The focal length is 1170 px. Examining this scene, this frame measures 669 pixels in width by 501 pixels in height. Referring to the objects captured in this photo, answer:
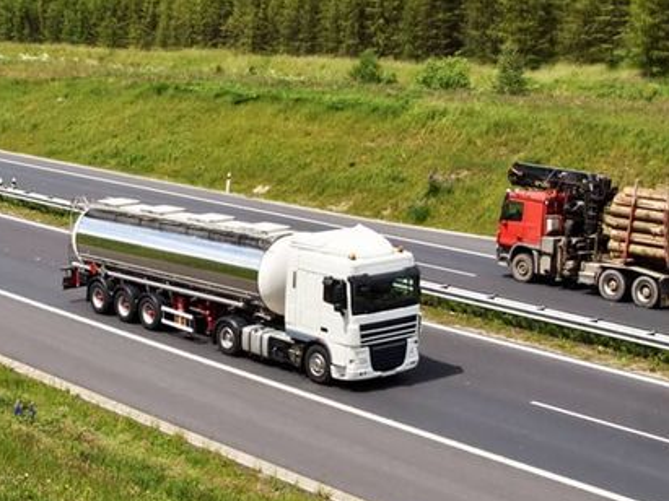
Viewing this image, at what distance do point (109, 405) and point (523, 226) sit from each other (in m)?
15.3

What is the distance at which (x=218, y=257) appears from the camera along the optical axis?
24729mm

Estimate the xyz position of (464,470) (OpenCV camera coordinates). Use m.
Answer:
(2.03, 3.52, 19.00)

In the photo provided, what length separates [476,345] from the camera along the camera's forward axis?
26.6 metres

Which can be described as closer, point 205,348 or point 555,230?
point 205,348

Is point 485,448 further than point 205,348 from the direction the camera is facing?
No

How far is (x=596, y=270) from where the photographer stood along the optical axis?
3170 cm

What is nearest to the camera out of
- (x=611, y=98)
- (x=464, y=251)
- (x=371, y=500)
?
(x=371, y=500)

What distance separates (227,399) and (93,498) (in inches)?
374

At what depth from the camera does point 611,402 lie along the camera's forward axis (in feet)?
74.4

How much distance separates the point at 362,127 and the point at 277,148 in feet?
12.4

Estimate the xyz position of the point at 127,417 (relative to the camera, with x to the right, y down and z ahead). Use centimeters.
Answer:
(-368, 296, 2049)

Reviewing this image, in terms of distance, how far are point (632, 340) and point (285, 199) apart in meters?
23.9

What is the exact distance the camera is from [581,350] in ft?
85.8

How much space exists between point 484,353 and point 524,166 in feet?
30.9

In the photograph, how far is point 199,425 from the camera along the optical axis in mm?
20601

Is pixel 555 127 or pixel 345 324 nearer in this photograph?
pixel 345 324

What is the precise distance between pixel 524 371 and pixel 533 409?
8.40 feet

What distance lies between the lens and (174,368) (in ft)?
78.6

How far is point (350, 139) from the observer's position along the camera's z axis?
5046cm

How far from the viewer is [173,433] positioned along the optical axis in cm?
1974

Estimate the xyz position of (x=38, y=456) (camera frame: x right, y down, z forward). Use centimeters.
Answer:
(-370, 258, 1429)

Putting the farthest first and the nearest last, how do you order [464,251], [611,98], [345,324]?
[611,98] → [464,251] → [345,324]
